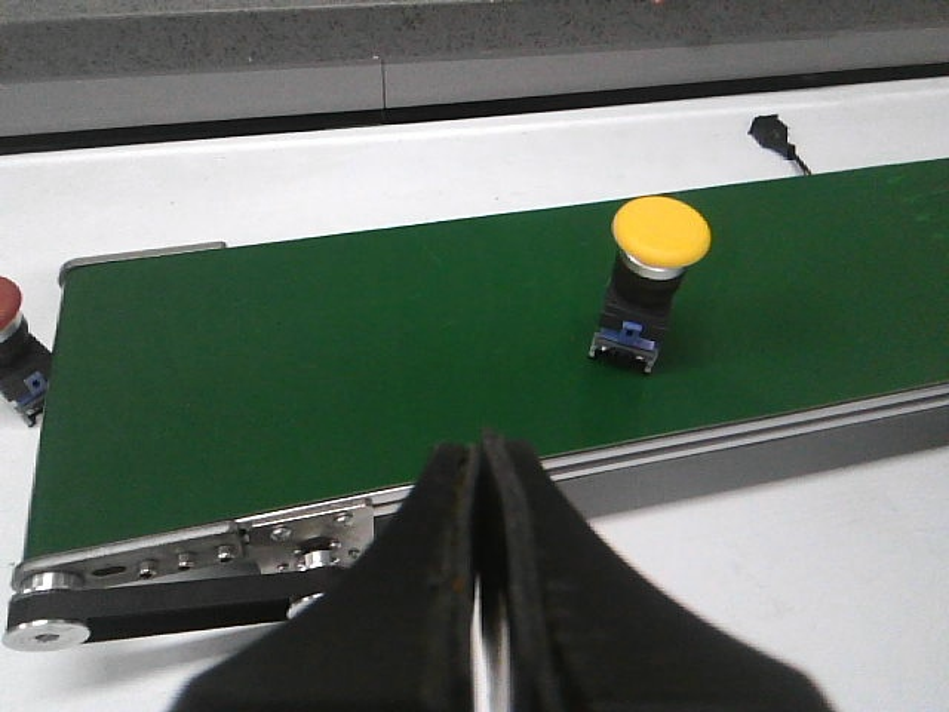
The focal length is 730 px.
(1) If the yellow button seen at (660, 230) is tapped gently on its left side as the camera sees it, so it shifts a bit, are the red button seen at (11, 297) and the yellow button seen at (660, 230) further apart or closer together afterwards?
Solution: further apart
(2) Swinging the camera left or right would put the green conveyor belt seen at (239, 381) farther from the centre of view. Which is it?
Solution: right
